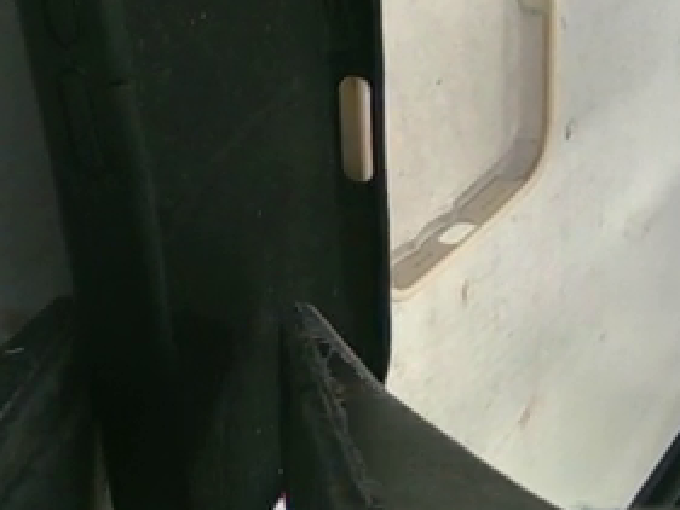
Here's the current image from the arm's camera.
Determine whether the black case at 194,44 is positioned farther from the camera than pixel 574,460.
No.
